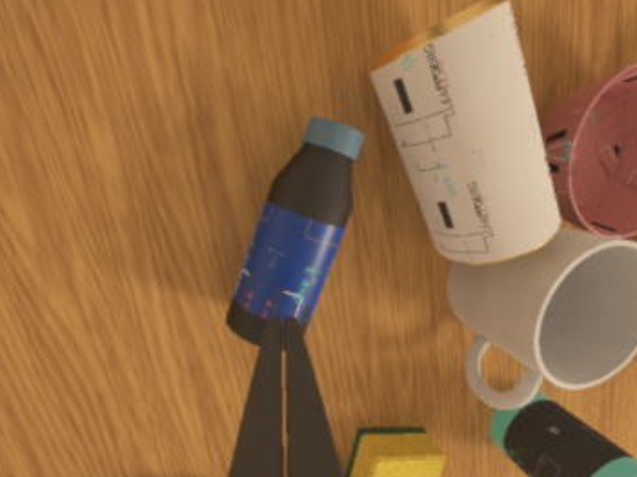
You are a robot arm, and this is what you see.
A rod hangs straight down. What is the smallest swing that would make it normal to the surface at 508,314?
89 deg

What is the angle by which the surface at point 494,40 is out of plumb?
85 deg

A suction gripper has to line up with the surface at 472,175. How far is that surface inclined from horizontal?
39 deg

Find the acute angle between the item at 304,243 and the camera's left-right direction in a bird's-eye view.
69 deg

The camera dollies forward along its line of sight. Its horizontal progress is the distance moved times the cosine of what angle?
68 deg

